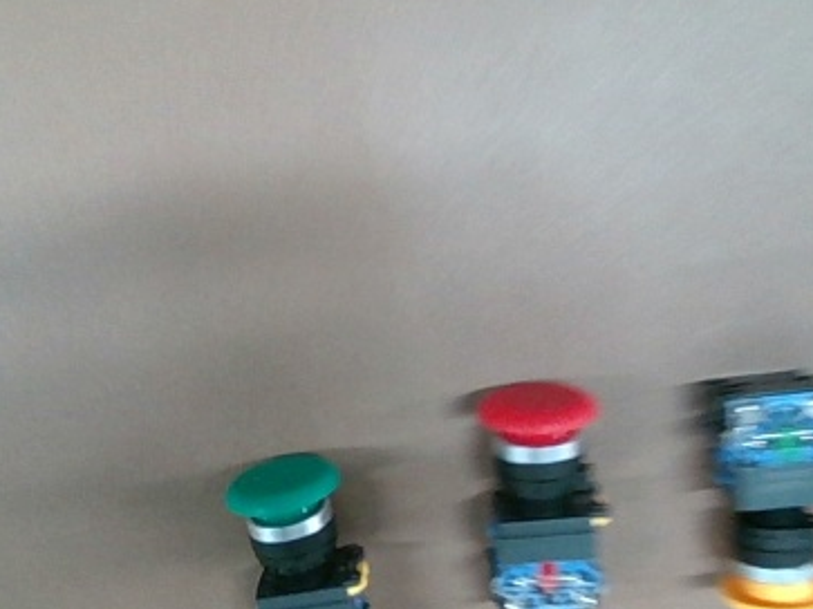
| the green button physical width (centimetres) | 3.6 |
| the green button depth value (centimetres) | 27.8 |
